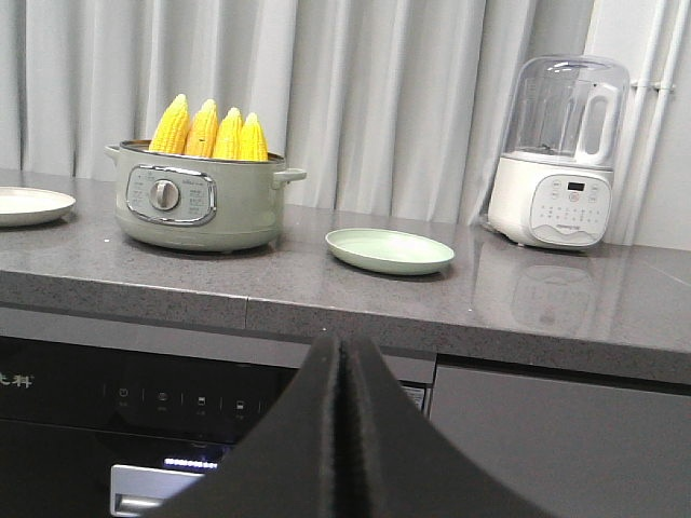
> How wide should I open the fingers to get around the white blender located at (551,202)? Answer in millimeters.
217 mm.
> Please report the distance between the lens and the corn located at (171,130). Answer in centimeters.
82.5 cm.
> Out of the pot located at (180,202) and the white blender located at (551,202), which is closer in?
The pot.
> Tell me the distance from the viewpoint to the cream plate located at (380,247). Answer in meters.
0.875 m.
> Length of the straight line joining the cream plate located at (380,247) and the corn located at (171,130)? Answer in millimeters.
372 mm.
